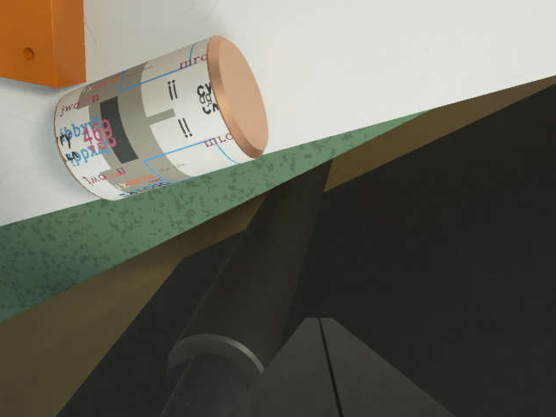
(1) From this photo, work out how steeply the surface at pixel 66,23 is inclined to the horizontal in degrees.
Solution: 90
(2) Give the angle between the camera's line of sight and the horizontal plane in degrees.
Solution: 64
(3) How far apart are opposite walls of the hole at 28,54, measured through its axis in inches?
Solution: 0.3
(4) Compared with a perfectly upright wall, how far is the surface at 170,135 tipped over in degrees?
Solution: 82
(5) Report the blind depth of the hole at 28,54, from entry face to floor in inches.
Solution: 0.2
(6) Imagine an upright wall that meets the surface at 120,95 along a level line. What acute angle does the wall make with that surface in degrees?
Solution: 50
